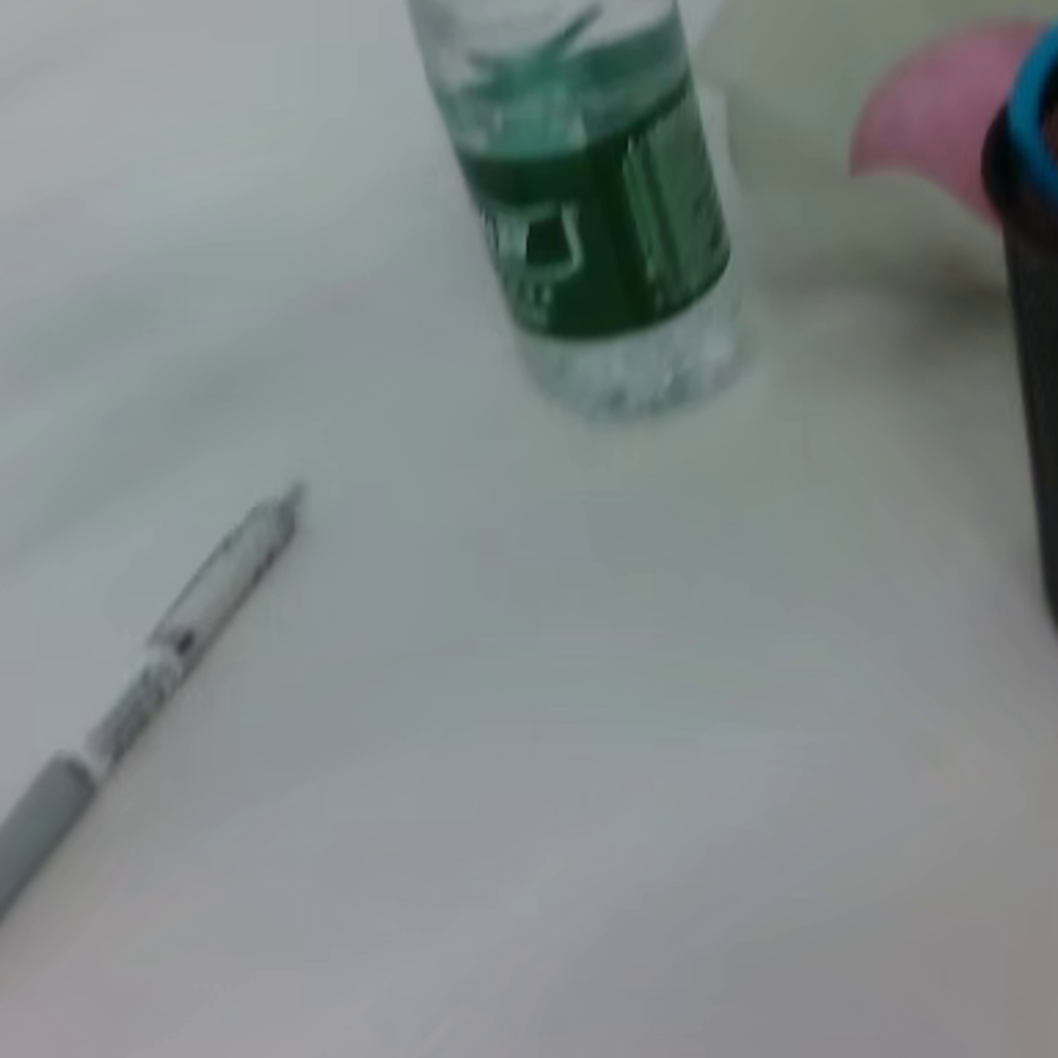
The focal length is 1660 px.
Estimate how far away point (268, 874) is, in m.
0.346
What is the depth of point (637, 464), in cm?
41.5
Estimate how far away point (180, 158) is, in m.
0.627
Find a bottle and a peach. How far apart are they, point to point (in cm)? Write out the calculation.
Bottle: at (588, 150), depth ≈ 37.5 cm
Peach: at (938, 122), depth ≈ 39.5 cm
Gap across the image ≈ 8.4 cm
Depth gap = 39.5 − 37.5 = 2.0 cm
Distance = √(gap across the image² + depth gap²) = √(8.4² + 2.0²) = 8.6 cm
